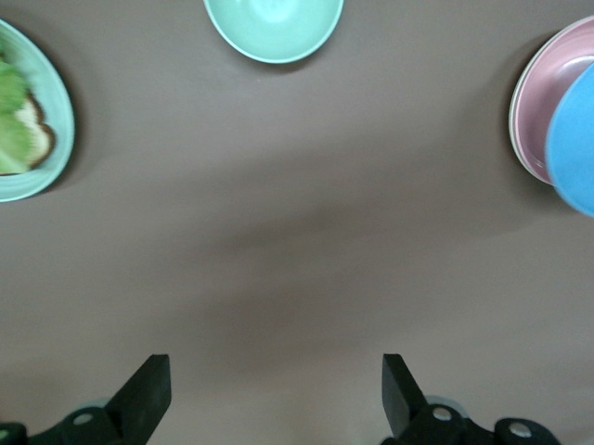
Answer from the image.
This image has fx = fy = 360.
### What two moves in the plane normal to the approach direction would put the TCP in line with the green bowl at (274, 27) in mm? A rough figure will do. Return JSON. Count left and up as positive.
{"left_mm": 18, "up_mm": 256}

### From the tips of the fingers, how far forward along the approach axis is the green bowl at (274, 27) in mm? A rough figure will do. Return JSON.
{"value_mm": 242}

